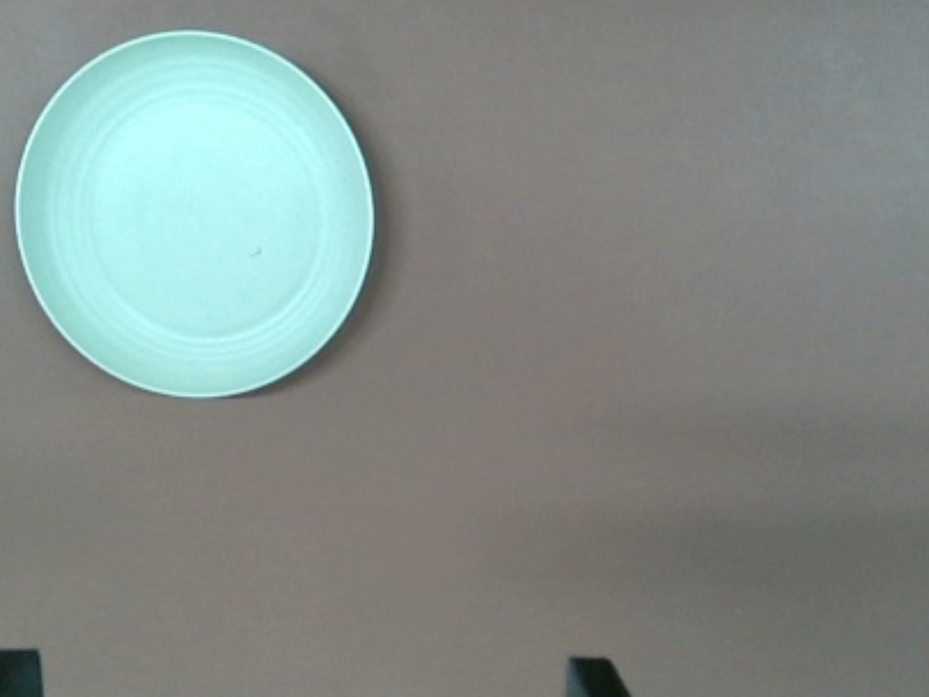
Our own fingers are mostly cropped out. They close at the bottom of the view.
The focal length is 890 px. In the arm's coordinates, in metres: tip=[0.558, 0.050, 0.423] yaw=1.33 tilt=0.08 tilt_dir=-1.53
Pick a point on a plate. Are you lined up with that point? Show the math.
Plate: at (193, 207)
Where the gripper would land: (397, 352)
Gap right in the picture ≈ -0.130 m
Gap up in the picture ≈ 0.096 m
Picture right, in the arm's axes = (cos(yaw), sin(yaw)) = (cos(1.33), sin(1.33)) = (0.238, 0.971)
Picture up, in the arm's axes = (-sin(yaw), cos(yaw)) = (-0.971, 0.238)
Move = gap right · picture right + gap up · picture up = -0.130 · (0.238, 0.971) + 0.096 · (-0.971, 0.238) = (-0.124, -0.103) m
New position = tip + move = (0.558, 0.050) + (-0.124, -0.103) = (0.434, -0.053) m
Distance to move = √((-0.124)² + (-0.103)²) = 0.161 m
Lined up (within 0.02 m)? 0.161 ≥ 0.02, so no
